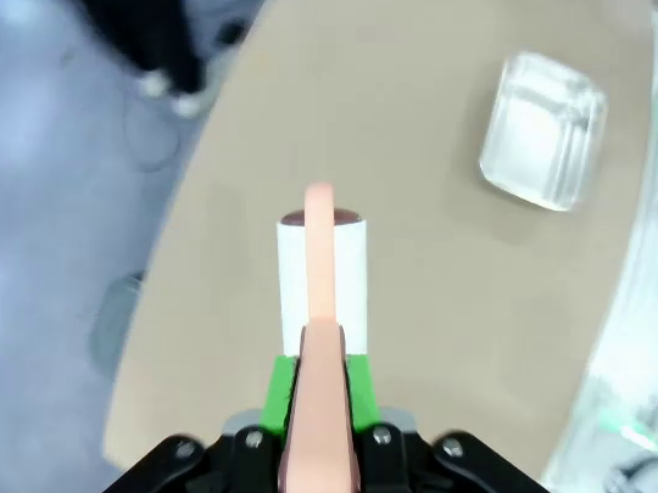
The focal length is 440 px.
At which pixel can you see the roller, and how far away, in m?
[324, 267], 0.166 m

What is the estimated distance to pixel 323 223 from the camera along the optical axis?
171 mm

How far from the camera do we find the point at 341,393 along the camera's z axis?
4.78 inches

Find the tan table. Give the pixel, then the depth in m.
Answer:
[438,319], 0.519 m

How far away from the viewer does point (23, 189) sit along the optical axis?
4.972 feet

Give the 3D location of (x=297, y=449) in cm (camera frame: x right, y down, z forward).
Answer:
(-0.7, 5.0, 10.1)

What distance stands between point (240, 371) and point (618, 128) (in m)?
0.61

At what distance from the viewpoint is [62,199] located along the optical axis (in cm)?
149.9

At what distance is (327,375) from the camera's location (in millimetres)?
130

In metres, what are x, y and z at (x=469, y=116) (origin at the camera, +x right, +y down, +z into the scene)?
(0.181, -0.169, 0.537)

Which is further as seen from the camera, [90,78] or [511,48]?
[90,78]

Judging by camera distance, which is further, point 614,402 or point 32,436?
point 32,436

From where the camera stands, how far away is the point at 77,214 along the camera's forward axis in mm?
1488

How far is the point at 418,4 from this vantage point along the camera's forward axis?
0.56 m

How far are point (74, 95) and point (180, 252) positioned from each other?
1434 mm

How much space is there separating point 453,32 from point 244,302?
0.46m

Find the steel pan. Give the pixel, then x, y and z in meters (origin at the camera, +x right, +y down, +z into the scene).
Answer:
[540,130], at (0.278, -0.154, 0.527)

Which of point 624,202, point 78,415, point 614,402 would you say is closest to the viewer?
point 624,202

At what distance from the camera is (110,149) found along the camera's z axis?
149.7cm

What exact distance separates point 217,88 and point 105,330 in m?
0.96
